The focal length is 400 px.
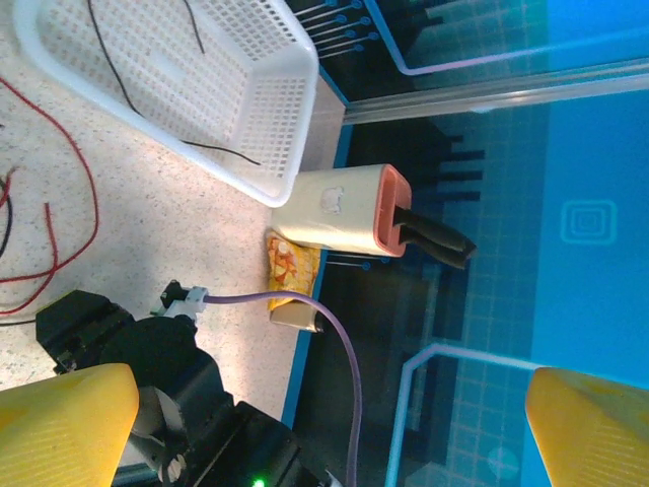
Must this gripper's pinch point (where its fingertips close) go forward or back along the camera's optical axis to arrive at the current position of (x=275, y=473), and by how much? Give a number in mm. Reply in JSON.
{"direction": "forward", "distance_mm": 171}

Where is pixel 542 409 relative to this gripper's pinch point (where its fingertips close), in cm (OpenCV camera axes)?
(4.7, 0.3, -0.5)

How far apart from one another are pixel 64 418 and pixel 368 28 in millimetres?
765

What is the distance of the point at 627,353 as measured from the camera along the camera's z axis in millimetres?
564

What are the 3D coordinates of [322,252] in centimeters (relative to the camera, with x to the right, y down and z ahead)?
(-0.3, 2.0, 84.4)

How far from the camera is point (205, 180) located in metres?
0.56

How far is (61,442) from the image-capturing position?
0.229ft

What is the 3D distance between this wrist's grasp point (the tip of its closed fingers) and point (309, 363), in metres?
0.75

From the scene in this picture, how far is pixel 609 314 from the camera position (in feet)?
1.93

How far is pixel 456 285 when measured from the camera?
0.71 m

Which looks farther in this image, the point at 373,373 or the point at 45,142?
the point at 373,373

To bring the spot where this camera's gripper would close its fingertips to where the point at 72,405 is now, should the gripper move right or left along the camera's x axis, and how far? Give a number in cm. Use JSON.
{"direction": "left", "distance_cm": 4.8}

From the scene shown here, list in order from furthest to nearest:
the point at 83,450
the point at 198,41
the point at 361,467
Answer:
the point at 361,467 > the point at 198,41 > the point at 83,450

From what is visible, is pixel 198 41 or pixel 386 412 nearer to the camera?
pixel 198 41

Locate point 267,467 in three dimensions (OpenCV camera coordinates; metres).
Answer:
(-0.038, 0.151, 0.263)

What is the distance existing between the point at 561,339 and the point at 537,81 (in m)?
0.46

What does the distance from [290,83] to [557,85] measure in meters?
0.49

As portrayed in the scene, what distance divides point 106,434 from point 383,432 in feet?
2.30

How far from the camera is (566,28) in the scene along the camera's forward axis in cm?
61.8

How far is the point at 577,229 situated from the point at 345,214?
38.5 centimetres

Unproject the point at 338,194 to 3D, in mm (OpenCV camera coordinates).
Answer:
(22, -77, 624)

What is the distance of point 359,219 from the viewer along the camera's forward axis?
23.25 inches

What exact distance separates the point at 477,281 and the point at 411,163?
286 millimetres

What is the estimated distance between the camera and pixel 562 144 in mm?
691

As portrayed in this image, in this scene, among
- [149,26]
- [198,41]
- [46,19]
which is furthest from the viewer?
[198,41]

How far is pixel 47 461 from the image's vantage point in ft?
0.22

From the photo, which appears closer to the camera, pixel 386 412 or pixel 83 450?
pixel 83 450
